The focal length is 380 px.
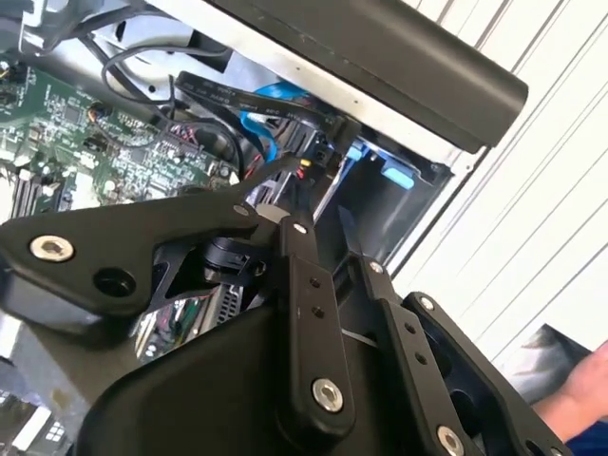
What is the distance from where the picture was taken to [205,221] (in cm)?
10.1

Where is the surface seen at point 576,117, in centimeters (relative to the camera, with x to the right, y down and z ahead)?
(24.0, -9.6, 32.7)

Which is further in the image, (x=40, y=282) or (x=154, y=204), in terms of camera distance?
(x=154, y=204)

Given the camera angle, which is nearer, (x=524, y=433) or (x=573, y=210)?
(x=524, y=433)

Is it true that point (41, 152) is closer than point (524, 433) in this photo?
No

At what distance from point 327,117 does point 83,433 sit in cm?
13.8

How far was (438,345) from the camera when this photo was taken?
106 mm

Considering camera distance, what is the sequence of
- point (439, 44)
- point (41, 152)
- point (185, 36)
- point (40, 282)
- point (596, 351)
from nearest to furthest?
point (40, 282), point (439, 44), point (185, 36), point (41, 152), point (596, 351)

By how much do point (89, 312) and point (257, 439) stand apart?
0.115ft

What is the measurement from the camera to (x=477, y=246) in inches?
15.24

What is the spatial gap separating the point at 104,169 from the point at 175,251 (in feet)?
0.930

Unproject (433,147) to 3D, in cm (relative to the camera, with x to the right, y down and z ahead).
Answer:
(5.9, -3.6, 17.0)

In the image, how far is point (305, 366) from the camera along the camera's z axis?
68 mm

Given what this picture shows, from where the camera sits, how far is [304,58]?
154 mm

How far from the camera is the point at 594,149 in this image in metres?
0.339

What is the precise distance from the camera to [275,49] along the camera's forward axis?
0.500 feet

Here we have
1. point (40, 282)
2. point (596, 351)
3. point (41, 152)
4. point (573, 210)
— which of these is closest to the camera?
point (40, 282)

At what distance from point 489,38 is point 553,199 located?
0.550 feet

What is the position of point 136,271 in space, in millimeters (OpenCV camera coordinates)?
(-32, 9, 73)

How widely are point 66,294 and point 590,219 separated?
45.0 cm

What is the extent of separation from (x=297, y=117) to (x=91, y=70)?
24.0cm

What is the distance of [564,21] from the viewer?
29.4 centimetres

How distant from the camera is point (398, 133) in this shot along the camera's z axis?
0.167 meters
